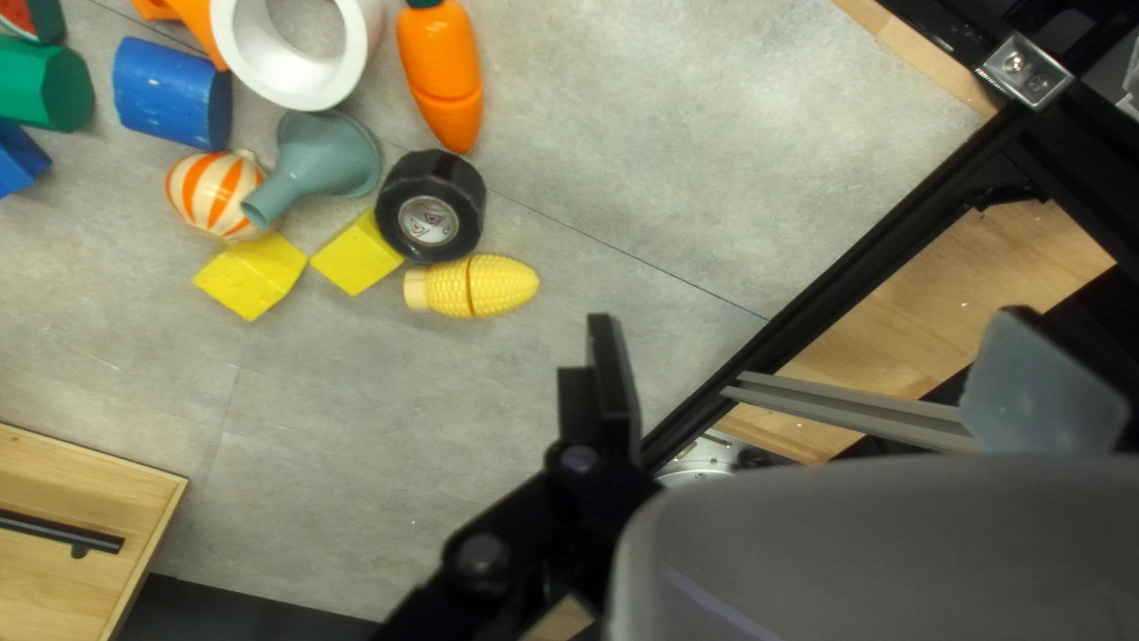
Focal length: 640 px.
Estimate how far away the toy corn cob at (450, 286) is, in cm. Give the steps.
Physical span ≈ 8.0 cm
Opposite edges: (403, 286), (538, 286)
Span in pixels = 538 - 403 = 135 px
Depth = focal length · physical span / span in pixels = 640 · 8.0 / 135 = 37.9 cm
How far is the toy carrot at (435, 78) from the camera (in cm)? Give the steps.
Physical span ≈ 3.4 cm
Opposite edges: (408, 84), (481, 69)
Span in pixels = √((481 - 408)² + (84 - 69)²) = 75 px
Depth = focal length · physical span / span in pixels = 640 · 3.4 / 75 = 29.0 cm
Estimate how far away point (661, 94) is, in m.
0.319
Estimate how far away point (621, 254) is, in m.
0.389
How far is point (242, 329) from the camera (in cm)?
44.6
